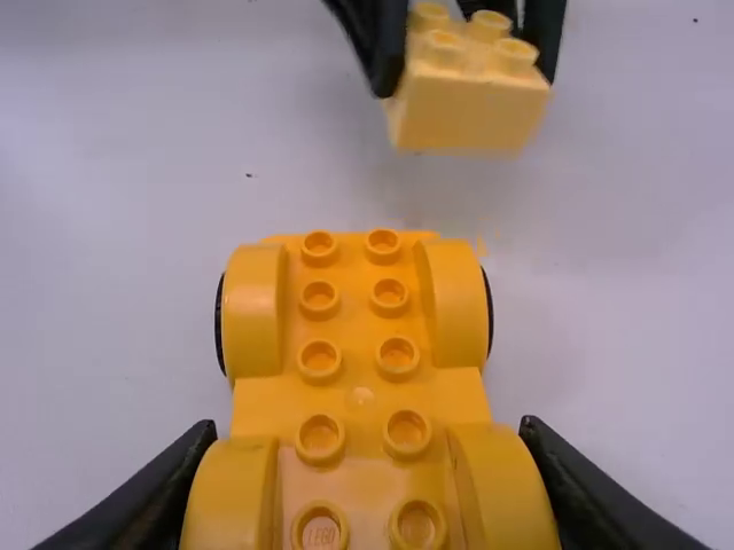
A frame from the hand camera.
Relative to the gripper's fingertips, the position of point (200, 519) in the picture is lower.
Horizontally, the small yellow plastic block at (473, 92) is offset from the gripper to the right.
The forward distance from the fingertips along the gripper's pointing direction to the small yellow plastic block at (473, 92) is 0.035 m.
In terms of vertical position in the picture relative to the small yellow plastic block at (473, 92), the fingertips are further down.
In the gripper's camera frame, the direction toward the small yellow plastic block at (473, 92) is up.
